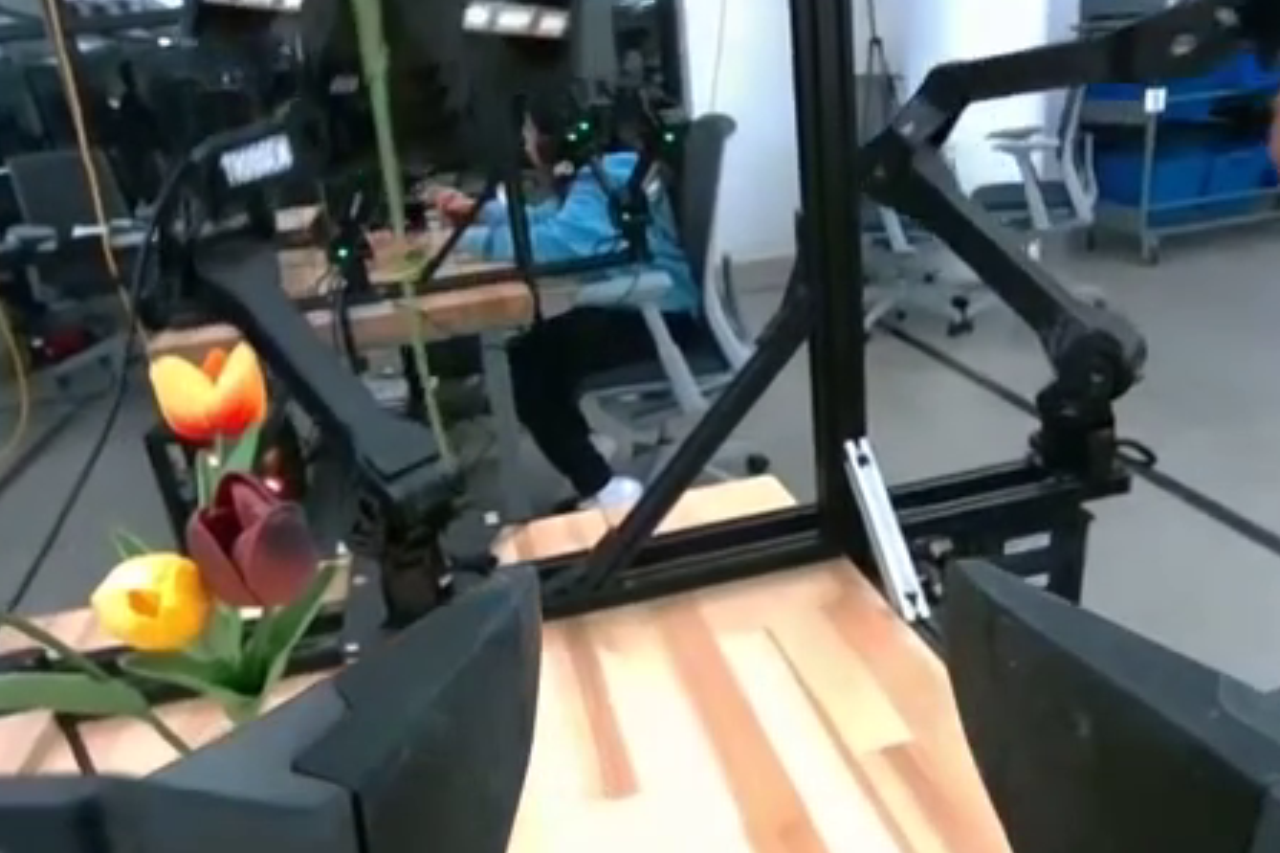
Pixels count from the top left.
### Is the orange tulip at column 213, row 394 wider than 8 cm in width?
Nope.

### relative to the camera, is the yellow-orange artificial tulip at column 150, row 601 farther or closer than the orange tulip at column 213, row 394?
Closer.

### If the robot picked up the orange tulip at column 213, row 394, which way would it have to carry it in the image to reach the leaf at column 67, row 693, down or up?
Down.

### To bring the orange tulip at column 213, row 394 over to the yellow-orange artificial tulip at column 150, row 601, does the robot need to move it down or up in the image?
Down.

